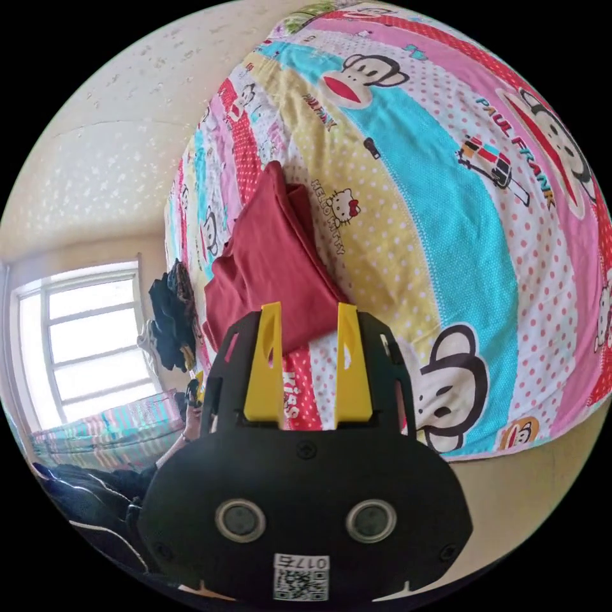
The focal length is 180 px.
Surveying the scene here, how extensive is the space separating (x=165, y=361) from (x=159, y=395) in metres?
0.887

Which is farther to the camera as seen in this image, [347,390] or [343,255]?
[343,255]

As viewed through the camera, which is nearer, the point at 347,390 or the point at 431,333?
the point at 347,390

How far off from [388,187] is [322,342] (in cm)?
23.8

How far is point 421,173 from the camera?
0.144 m

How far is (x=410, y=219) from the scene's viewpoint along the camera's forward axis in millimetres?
173

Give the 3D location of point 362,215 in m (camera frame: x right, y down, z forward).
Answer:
(0.074, -0.127, 0.209)

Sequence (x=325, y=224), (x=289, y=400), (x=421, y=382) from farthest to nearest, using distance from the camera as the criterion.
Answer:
1. (x=289, y=400)
2. (x=325, y=224)
3. (x=421, y=382)

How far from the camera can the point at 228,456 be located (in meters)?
0.040

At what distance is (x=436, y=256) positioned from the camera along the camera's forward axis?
162mm

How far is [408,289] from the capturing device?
0.191 metres

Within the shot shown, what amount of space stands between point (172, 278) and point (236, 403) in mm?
932

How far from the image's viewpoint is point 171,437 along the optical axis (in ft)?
3.450

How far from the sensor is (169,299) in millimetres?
671

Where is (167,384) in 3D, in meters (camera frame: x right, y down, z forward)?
(-1.363, 0.703, 1.346)

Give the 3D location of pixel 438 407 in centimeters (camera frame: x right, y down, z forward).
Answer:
(16.5, 11.8, 16.7)

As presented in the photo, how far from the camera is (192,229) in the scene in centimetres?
64.3

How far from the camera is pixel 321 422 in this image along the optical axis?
284 millimetres

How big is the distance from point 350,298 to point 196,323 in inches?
30.61

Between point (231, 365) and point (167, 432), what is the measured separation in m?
1.840

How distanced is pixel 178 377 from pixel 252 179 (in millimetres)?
1851

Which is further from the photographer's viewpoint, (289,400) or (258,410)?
(289,400)

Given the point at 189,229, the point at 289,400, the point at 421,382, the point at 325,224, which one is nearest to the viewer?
the point at 421,382
